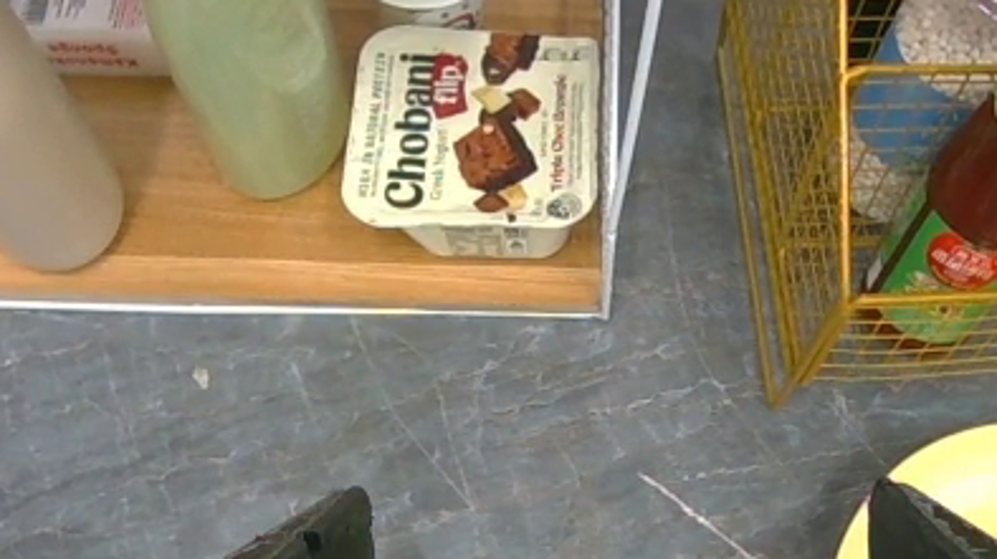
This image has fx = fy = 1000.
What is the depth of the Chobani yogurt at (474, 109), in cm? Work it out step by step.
True span ~ 10.6 cm
Endpoints: (464, 253), (481, 31)
Span in the image = sqrt((481 - 464)**2 + (253 - 31)**2) = 223 px
Depth = focal length * true span / span in the image = 1000 * 10.6 / 223 = 47.5 cm
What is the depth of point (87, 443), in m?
0.427
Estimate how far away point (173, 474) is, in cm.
42.5
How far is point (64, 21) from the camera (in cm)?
46.3
